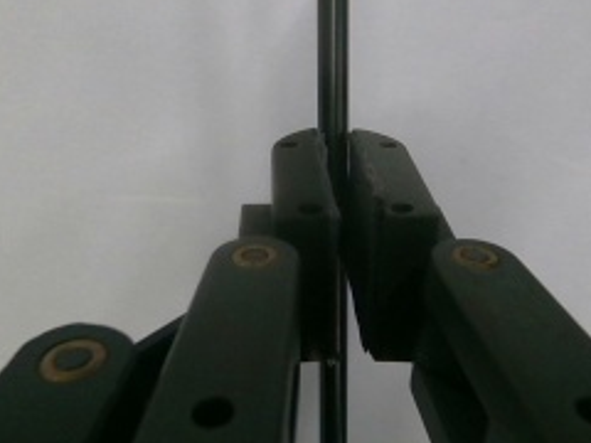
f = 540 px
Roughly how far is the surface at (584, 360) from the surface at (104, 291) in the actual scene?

approximately 10.2 centimeters

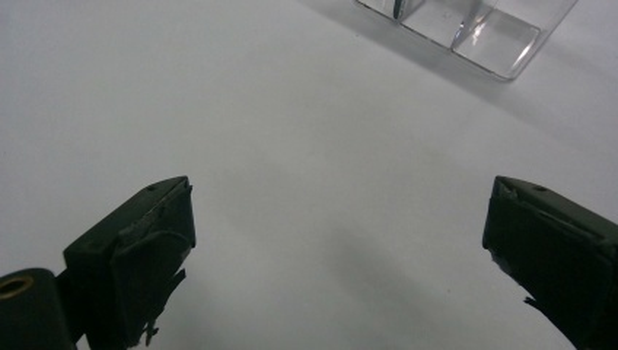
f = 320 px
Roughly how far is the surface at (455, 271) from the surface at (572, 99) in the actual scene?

approximately 13.5 centimeters

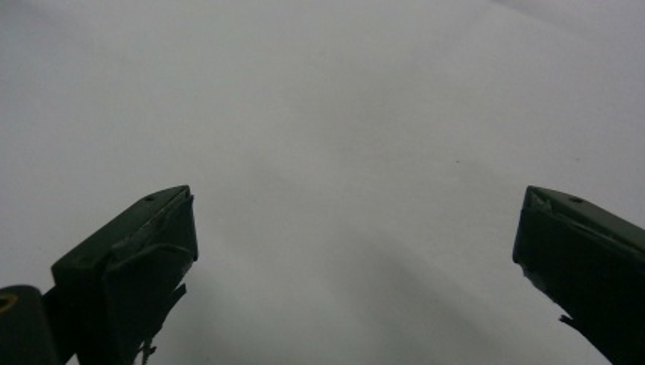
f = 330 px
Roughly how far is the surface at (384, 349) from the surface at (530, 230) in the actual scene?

approximately 7.7 centimeters

